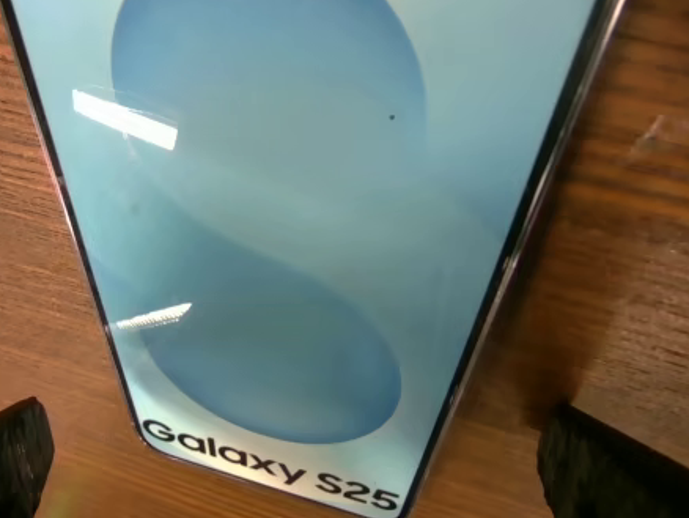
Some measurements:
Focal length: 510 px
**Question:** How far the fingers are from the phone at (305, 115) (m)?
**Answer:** 0.059

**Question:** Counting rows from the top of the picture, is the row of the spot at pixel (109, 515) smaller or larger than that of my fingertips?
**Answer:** larger

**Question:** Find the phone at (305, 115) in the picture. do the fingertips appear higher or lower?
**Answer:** lower

